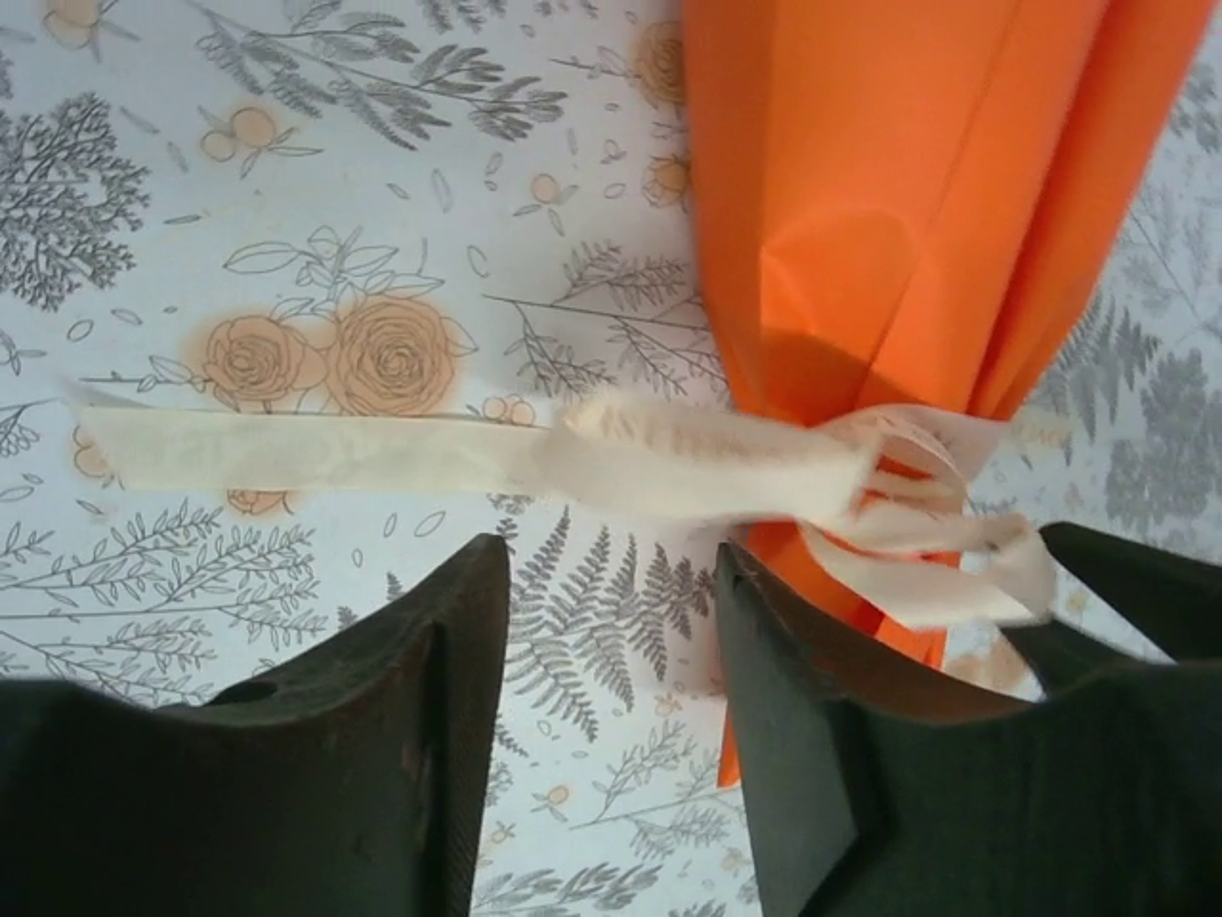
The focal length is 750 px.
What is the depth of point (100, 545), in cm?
22.2
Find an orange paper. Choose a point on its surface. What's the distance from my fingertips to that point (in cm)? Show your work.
Where the fingertips would meet: at (610, 554), depth ≈ 14.9 cm
Orange paper: at (919, 170), depth ≈ 21.7 cm
Forward = object depth − fingertip depth = 21.7 − 14.9 = 6.8 cm
Right of the fingertips ≈ 9.1 cm
Down from the fingertips ≈ -10.3 cm
Total distance = √(forward² + right² + down²) = √(6.8² + 9.1² + (-10.3)²) = 15.3 cm
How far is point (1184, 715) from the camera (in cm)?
3.2
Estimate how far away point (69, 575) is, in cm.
22.1
